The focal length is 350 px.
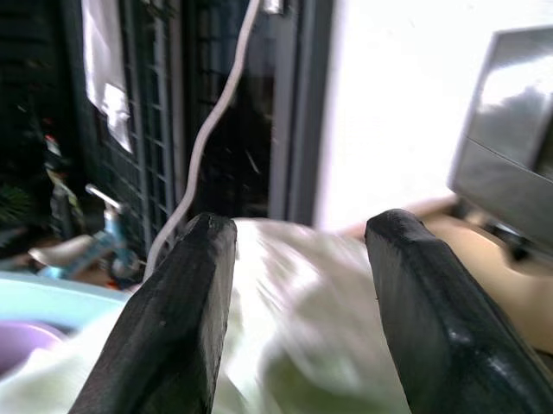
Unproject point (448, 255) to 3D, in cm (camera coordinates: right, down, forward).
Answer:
(3.4, 1.1, 7.0)

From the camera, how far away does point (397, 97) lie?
0.53m

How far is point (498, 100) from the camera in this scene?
0.26 m

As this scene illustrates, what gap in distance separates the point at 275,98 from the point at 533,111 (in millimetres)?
490

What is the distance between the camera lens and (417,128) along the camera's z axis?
1.682ft

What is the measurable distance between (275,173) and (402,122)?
11.18 inches

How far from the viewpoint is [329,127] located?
666 mm

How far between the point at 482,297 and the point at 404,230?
0.02 m

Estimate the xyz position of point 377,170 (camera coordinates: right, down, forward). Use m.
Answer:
(0.168, -0.051, 0.590)

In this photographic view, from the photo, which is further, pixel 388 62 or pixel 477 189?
pixel 388 62

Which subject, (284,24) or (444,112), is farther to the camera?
(284,24)

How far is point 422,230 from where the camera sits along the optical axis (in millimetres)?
82

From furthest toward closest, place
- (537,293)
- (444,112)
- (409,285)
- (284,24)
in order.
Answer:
(284,24) > (444,112) > (537,293) > (409,285)

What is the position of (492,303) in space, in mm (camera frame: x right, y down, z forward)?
(37, 18, 61)

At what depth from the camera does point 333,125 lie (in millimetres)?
659

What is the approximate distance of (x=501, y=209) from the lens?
0.27 m

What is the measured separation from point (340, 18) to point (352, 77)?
0.332 feet

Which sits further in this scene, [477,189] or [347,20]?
[347,20]

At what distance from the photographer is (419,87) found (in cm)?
50.0

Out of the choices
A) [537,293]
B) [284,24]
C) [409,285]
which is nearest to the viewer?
[409,285]

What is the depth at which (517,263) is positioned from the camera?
25.6cm

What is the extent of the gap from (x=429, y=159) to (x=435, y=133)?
0.04 metres

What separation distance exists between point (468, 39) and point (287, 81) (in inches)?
12.00
